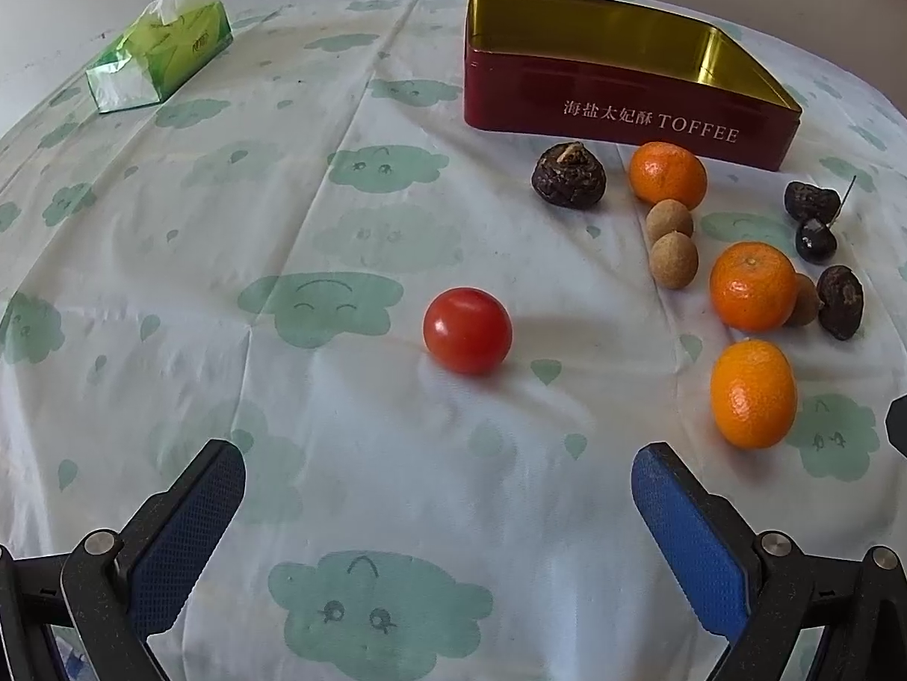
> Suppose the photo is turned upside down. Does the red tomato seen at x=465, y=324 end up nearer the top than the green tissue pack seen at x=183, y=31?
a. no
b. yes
b
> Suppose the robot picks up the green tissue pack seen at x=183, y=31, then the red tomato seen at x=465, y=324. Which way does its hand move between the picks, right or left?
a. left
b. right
b
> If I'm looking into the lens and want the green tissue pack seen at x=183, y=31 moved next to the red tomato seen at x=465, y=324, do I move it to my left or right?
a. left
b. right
a
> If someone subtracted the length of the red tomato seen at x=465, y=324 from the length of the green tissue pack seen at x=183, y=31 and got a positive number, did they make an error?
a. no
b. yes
a
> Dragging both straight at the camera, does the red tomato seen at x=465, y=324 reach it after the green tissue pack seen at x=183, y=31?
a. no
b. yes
a
